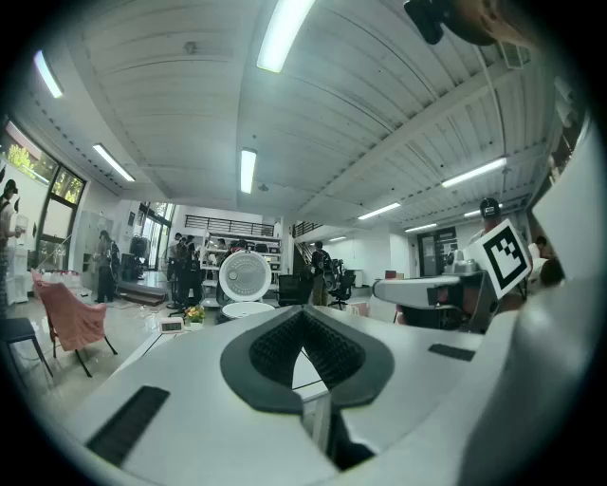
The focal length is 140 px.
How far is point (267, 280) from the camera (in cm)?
76.2
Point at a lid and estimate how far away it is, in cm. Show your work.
Location: (245, 273)
Edge pixels: (219, 276), (270, 276)
Size in the image = 270 − 219 = 51 px
Actual size ≈ 27.0 cm
Distance from the camera = focal length × actual size / size in the image = 140 × 27.0 / 51 = 74.1 cm
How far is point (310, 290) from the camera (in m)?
2.044
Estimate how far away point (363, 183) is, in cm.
284.1
